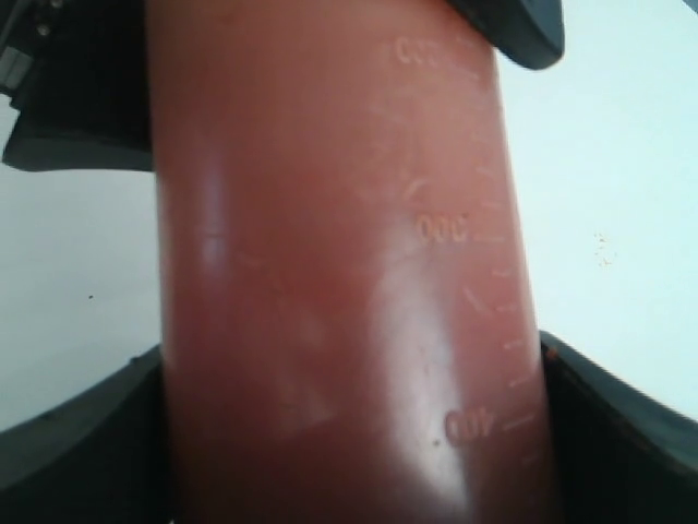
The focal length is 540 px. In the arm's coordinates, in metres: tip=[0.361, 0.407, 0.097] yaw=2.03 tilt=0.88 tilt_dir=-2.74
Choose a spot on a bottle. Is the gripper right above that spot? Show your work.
Bottle: pixel (339, 284)
Going straight down, the gripper lands at: (354, 390)
Offset right in the picture ≈ -0.008 m
Offset up in the picture ≈ 0.000 m
Picture right, in the arm's axes = (cos(yaw), sin(yaw)) = (cos(2.03), sin(2.03)) = (-0.443, 0.896)
Picture up, in the arm's axes = (-sin(yaw), cos(yaw)) = (-0.896, -0.443)
Move = offset right × picture right + offset up × picture up = -0.008 × (-0.443, 0.896) + 0.000 × (-0.896, -0.443) = (0.004, -0.007) m
New position = tip + move = (0.361, 0.407) + (0.004, -0.007) = (0.365, 0.400) m
Length of the move = √(0.004² + (-0.007)²) = 0.008 m
Lined up (within 0.02 m)? 0.008 < 0.02, so yes
